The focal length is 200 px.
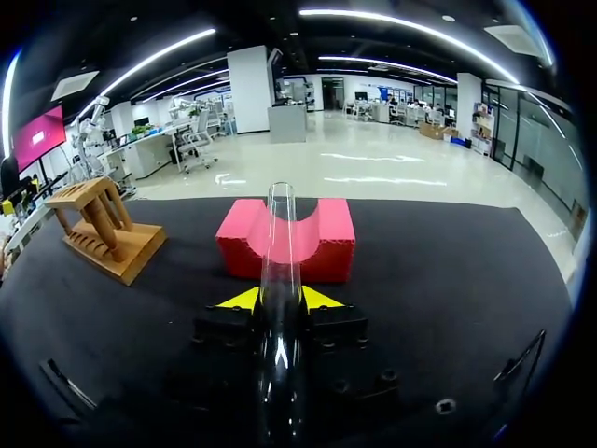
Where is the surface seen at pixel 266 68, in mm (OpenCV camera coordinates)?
(-468, -3489, 3655)

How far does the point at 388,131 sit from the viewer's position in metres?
4.197

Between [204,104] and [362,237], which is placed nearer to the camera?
[362,237]

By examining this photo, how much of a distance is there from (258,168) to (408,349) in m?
2.599

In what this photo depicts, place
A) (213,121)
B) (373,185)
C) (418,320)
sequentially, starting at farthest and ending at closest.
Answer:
(213,121) → (373,185) → (418,320)

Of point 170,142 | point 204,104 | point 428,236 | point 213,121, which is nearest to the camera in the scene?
point 428,236

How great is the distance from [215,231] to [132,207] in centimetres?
18.3

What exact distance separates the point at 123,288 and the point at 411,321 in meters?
0.213

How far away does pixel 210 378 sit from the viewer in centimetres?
4.5

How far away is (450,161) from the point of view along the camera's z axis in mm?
2664

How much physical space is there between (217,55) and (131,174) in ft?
11.441

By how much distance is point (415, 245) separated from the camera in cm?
13.9

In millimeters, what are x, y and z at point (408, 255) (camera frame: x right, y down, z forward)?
(95, 30, 131)

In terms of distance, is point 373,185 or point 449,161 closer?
point 373,185

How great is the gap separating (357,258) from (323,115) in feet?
19.507

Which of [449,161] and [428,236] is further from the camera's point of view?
[449,161]

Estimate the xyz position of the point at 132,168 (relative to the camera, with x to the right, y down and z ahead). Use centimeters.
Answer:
(-288.7, -91.7, 280.6)

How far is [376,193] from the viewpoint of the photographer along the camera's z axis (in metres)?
1.819

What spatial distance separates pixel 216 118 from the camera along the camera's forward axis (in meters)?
4.325

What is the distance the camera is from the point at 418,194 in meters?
1.758

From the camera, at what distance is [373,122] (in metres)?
4.986

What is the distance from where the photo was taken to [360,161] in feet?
8.453

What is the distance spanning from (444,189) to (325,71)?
16.698ft
